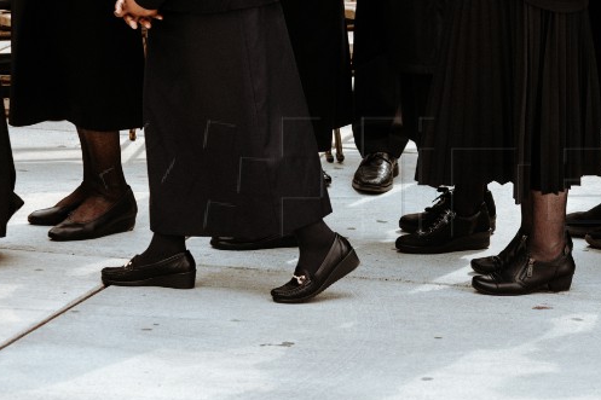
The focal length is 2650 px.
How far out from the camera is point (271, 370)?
23.7 ft

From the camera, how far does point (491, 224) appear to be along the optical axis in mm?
10079

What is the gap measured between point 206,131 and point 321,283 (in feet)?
2.14

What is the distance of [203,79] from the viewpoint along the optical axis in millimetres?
8066

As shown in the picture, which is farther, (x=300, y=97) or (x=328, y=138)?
(x=328, y=138)

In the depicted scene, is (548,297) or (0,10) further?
(0,10)

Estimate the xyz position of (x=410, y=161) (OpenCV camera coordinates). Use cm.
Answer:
(52, -18, 1256)

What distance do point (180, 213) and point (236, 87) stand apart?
495 millimetres

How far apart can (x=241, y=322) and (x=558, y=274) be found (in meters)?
1.15

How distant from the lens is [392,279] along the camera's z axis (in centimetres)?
900

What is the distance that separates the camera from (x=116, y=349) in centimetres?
754

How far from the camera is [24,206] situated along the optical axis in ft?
36.0

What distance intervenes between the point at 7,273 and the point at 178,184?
3.44 feet

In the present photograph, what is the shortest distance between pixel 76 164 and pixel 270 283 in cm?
376

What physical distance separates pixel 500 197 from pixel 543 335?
3.47 meters

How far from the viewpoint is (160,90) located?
324 inches

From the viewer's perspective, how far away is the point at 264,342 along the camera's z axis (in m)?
7.66

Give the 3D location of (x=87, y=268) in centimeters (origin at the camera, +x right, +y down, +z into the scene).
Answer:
(-73, 24, 915)

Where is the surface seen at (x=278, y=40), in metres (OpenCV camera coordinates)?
(-0.07, -0.49, 8.21)

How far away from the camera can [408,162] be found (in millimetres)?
12508

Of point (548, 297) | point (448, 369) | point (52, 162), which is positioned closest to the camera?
point (448, 369)

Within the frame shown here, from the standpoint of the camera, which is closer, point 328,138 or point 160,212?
point 160,212

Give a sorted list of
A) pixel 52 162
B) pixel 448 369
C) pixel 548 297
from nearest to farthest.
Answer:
pixel 448 369, pixel 548 297, pixel 52 162
